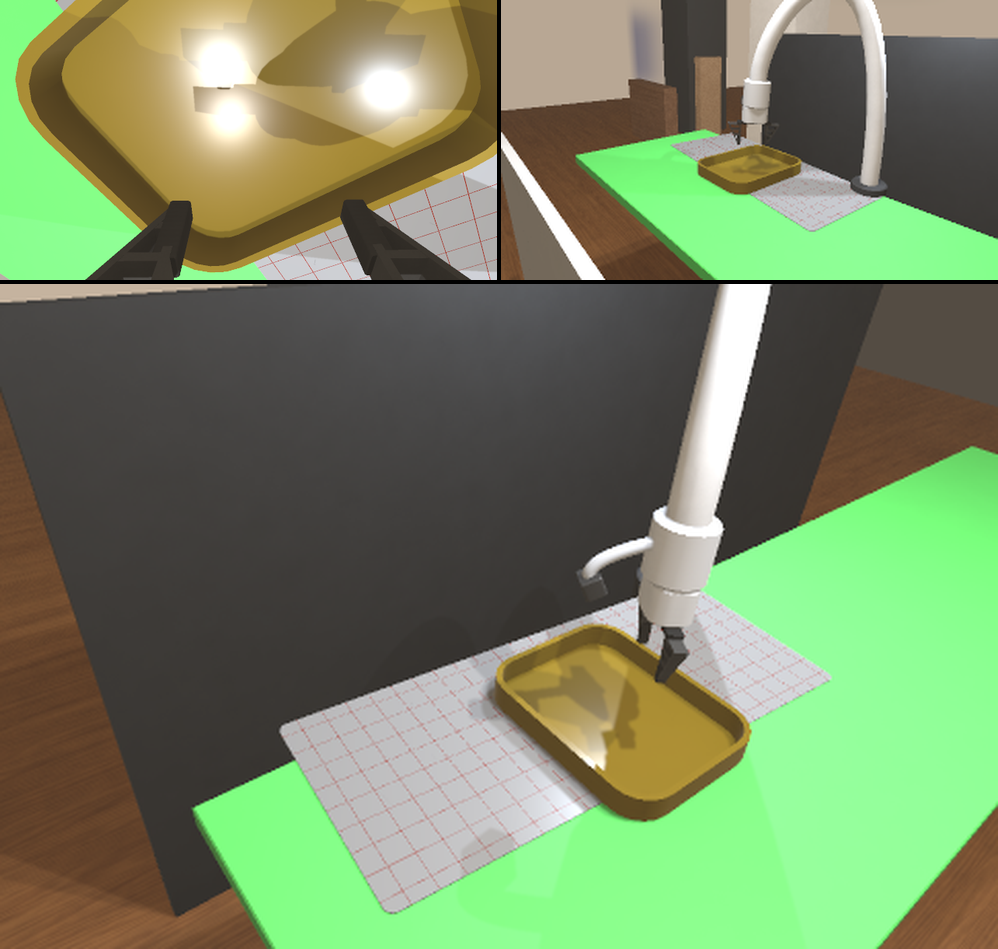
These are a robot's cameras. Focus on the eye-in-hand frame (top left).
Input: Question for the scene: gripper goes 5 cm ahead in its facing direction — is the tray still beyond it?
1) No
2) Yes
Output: 2
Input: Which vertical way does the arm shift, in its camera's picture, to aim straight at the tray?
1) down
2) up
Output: 2
